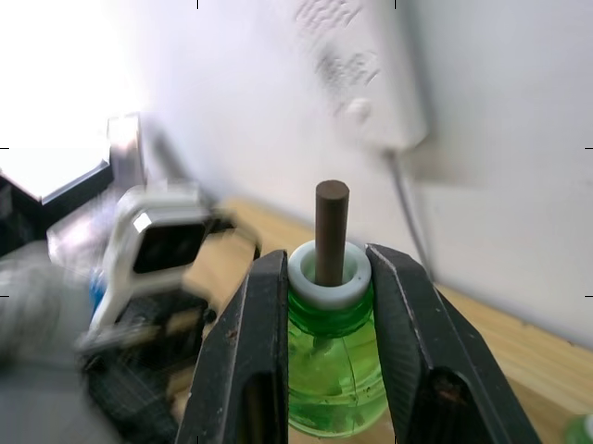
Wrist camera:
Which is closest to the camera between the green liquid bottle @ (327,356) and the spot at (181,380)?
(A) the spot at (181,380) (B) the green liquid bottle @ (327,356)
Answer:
(B)
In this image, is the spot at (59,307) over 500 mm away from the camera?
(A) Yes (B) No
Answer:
(B)
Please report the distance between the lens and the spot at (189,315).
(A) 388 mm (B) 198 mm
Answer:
(B)
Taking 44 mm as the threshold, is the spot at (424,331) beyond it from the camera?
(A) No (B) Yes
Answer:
(B)
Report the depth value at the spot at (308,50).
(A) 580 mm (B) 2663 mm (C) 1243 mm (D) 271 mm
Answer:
(D)
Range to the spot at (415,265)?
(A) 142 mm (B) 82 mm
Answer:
(B)
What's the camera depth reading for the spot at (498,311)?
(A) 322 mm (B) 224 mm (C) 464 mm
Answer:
(A)
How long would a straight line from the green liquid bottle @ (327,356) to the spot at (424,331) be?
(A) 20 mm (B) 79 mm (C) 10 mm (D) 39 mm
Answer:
(D)
